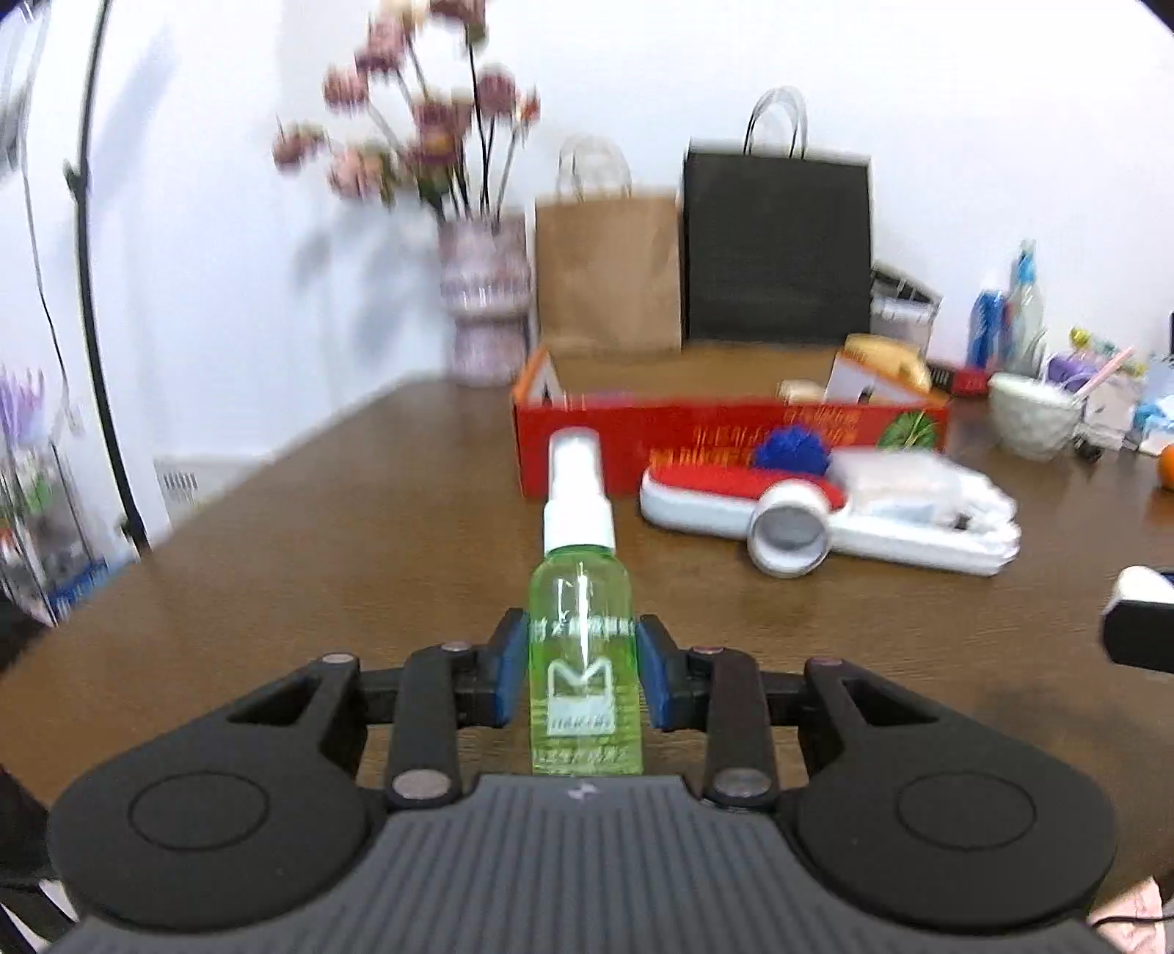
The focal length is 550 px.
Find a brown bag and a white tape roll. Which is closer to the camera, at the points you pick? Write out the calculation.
Brown bag: pixel (605, 249), depth: about 70.9 cm
White tape roll: pixel (789, 541), depth: about 27.9 cm
Compare the depths: 27.9 < 70.9
Answer: white tape roll
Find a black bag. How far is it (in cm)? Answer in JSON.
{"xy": [776, 246], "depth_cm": 63.3}
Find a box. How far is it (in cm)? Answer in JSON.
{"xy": [698, 405], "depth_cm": 35.1}
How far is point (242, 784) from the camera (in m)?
0.051
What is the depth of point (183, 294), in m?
0.860
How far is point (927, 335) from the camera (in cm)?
65.1
